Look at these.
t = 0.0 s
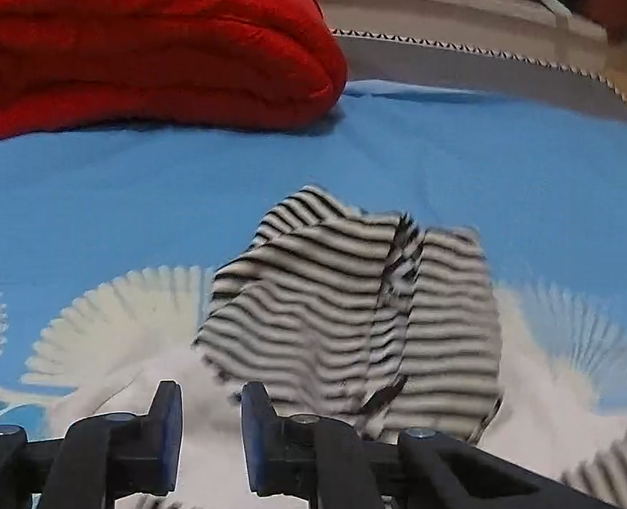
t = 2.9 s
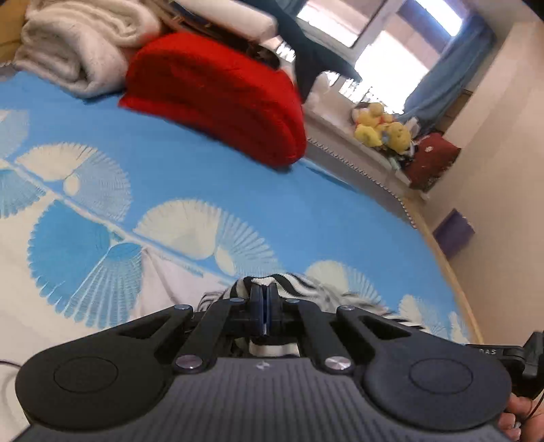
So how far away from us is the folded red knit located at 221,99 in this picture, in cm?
Approx. 58.1 centimeters
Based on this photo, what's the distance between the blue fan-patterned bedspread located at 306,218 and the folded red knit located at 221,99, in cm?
Approx. 37.5 centimeters
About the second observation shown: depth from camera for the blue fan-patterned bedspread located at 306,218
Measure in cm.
Approx. 63.3 centimeters
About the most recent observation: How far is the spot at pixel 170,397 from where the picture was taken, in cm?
Approx. 4.5 centimeters
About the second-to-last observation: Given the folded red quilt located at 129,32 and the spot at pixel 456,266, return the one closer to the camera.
The spot at pixel 456,266
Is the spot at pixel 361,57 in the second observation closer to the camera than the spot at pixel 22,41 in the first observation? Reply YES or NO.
NO
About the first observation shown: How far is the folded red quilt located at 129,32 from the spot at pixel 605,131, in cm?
Approx. 85.3 centimeters
